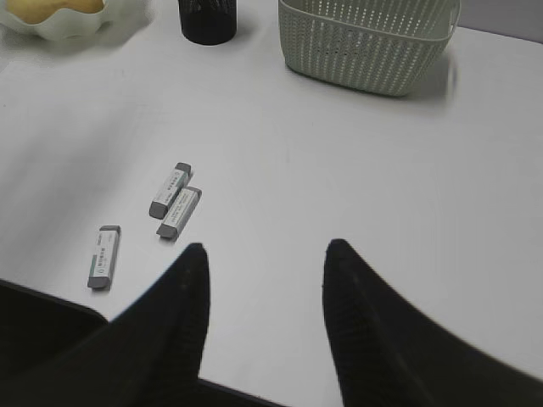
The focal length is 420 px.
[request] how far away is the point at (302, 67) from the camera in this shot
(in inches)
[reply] ~19.6 in
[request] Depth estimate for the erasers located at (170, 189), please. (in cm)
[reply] ~38.6 cm
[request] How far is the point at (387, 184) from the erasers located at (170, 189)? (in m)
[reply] ~0.209 m
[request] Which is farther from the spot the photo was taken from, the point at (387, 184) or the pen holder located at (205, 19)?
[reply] the pen holder located at (205, 19)
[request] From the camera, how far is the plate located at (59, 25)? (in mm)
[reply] ~501 mm
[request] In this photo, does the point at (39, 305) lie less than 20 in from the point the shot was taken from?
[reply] yes
